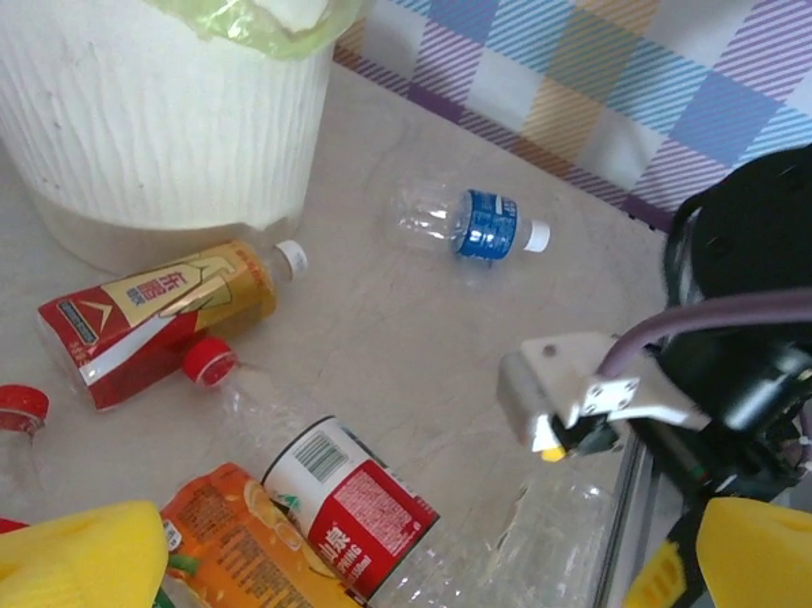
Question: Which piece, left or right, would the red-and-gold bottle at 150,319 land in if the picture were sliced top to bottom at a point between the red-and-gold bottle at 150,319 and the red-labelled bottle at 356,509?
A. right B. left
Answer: B

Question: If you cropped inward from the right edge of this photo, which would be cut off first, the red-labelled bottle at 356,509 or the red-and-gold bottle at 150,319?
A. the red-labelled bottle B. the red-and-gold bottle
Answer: A

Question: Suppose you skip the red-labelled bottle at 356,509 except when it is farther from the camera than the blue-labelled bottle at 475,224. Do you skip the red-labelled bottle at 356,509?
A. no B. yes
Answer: B

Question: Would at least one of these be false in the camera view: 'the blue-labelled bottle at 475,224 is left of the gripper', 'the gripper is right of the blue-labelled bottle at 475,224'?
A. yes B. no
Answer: A

